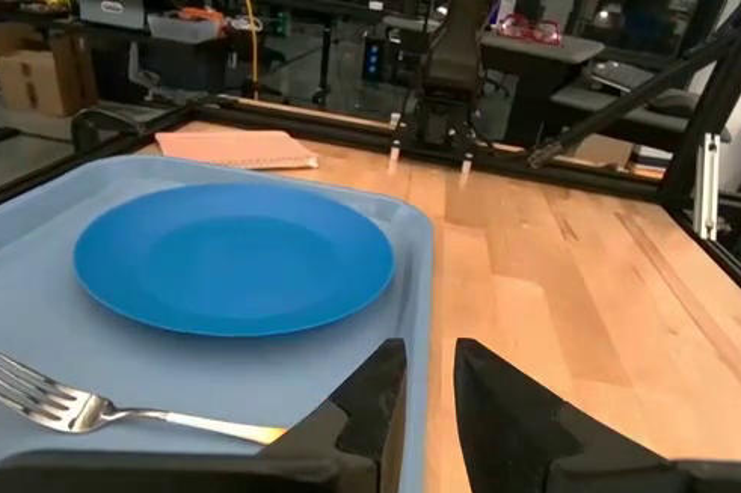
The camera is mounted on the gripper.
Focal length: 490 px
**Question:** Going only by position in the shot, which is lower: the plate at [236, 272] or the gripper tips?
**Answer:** the gripper tips

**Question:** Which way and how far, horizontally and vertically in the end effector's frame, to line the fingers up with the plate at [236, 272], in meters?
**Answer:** left: 0.133 meters, down: 0.078 meters

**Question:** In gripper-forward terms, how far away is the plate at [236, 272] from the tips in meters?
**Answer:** 0.284 meters

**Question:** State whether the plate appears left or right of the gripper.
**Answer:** left

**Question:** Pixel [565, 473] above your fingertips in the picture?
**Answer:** no

